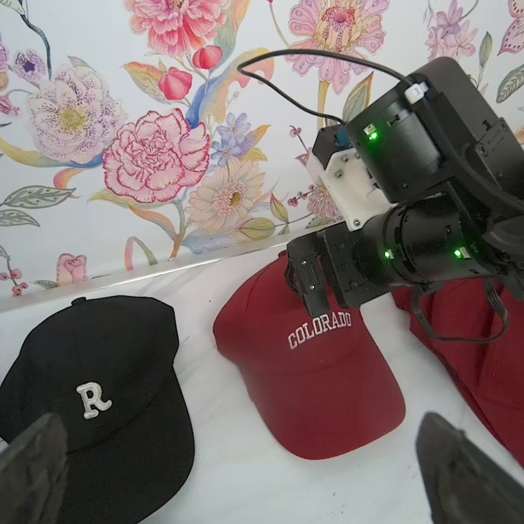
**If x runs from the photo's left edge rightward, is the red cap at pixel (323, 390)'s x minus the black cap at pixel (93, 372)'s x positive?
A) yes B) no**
A

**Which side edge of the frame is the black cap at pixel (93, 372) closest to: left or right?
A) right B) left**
B

